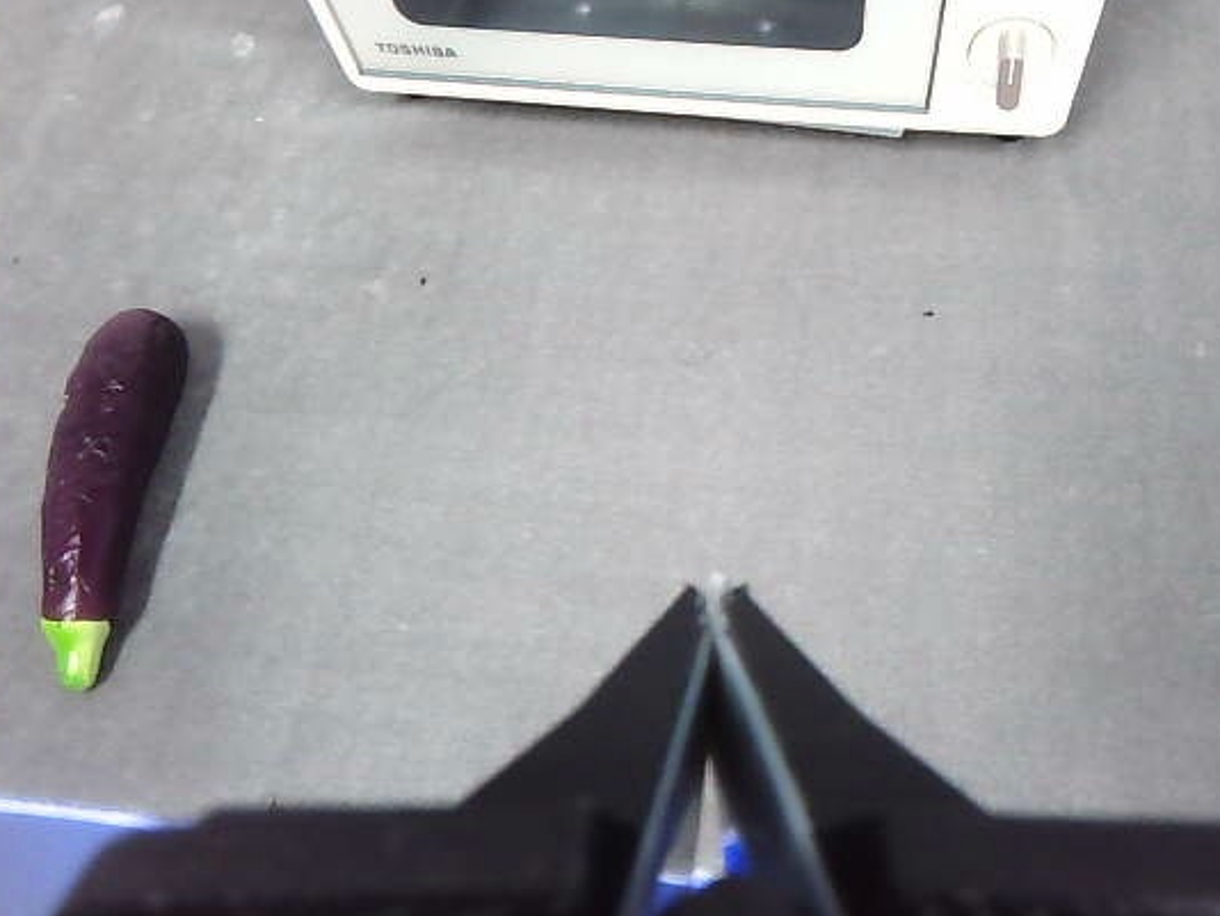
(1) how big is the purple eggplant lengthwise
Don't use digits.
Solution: Fifteen centimetres.
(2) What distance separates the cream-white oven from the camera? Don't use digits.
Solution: Forty-five centimetres.
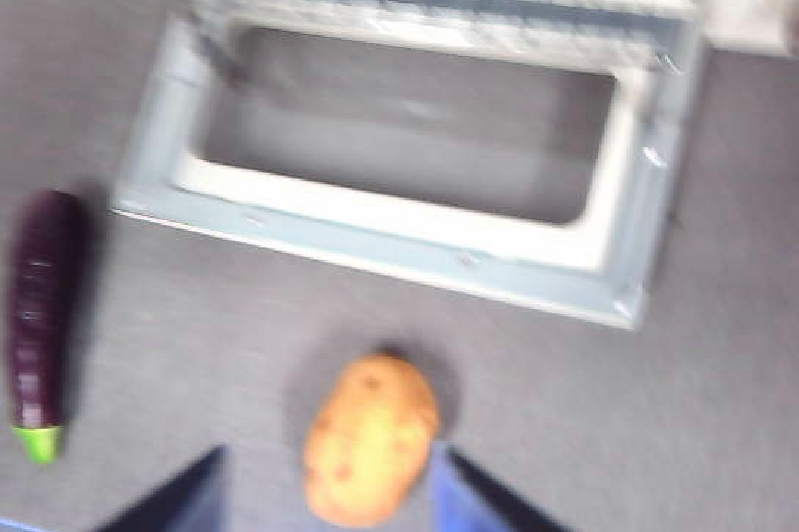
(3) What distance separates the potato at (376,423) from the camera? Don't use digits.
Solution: Thirty-five centimetres.
